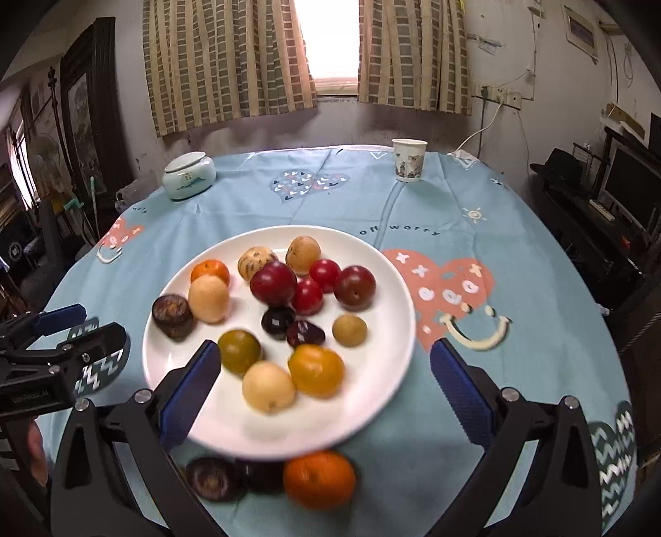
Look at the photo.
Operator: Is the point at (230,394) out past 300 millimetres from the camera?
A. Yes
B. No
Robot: B
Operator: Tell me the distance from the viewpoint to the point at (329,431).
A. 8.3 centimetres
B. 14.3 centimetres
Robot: B
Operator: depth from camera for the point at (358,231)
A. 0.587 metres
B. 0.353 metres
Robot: B
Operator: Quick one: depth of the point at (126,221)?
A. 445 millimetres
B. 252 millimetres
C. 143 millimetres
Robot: A
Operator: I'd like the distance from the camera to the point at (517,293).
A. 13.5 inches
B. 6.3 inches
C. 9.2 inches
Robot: C
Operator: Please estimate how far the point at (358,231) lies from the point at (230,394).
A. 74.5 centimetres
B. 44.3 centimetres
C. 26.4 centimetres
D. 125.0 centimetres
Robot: C
